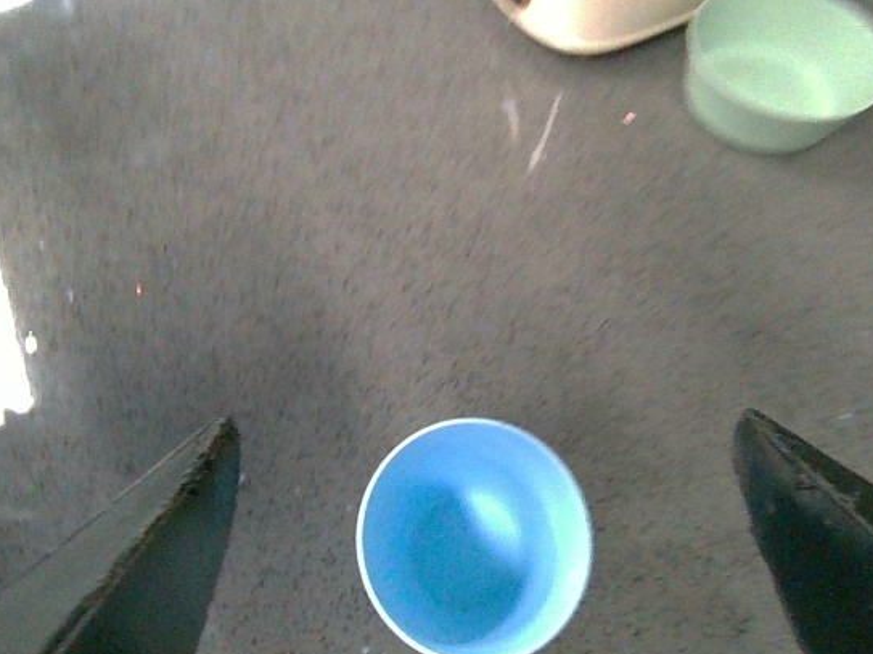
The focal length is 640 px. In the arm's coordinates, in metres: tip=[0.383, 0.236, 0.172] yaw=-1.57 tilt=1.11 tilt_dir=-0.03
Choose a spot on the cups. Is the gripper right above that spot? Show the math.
Cups: pixel (475, 540)
Going straight down, the gripper lands at: (411, 610)
Offset right in the picture: about 0.028 m
Offset up in the picture: about 0.029 m
Picture right, in the arm's axes = (cos(yaw), sin(yaw)) = (cos(-1.57), sin(-1.57)) = (0.001, -1.000)
Picture up, in the arm's axes = (-sin(yaw), cos(yaw)) = (1.000, 0.001)
Move = offset right * picture right + offset up * picture up = 0.028 * (0.001, -1.000) + 0.029 * (1.000, 0.001) = (0.029, -0.028) m
Target = tip + move = (0.383, 0.236) + (0.029, -0.028) = (0.412, 0.208) m
Length of the move = sqrt(0.029^2 + (-0.028)^2) = 0.040 m
Lined up (within 0.02 m)? 0.040 >= 0.02, so no
